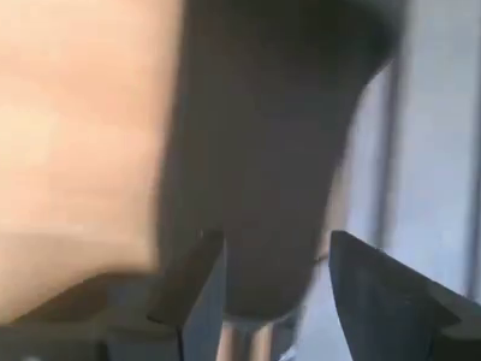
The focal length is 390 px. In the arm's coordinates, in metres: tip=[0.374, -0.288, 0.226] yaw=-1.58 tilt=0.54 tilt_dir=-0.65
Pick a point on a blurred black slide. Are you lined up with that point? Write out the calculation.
Blurred black slide: pixel (266, 135)
Going straight down, the gripper lands at: (196, 243)
Error right in the image ≈ 0.037 m
Error up in the image ≈ 0.058 m
Image right, in the arm's axes = (cos(yaw), sin(yaw)) = (cos(-1.58), sin(-1.58)) = (-0.009, -1.000)
Image up, in the arm's axes = (-sin(yaw), cos(yaw)) = (1.000, -0.009)
Move = error right * image right + error up * image up = 0.037 * (-0.009, -1.000) + 0.058 * (1.000, -0.009) = (0.058, -0.038) m
New position = tip + move = (0.374, -0.288) + (0.058, -0.038) = (0.432, -0.326) m
Distance to move = sqrt(0.058^2 + (-0.038)^2) = 0.069 m
Lined up (within 0.02 m)? 0.069 >= 0.02, so no
